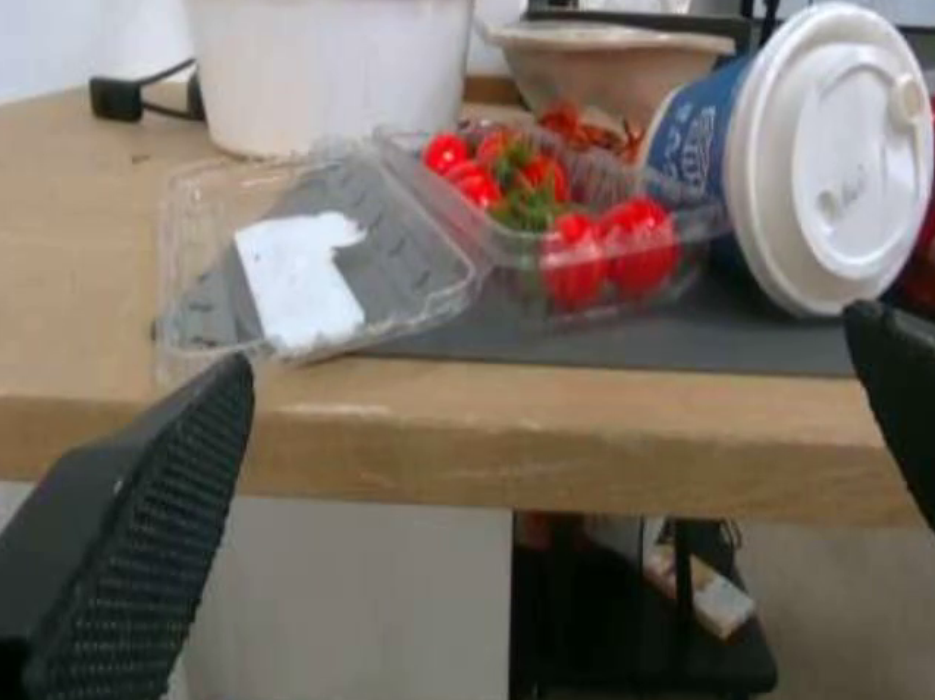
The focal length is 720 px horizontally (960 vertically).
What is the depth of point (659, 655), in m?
1.121
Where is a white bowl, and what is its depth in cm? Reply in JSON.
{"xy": [306, 59], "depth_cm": 44.5}
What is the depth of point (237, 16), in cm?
44.3
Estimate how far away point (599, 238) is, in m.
0.245
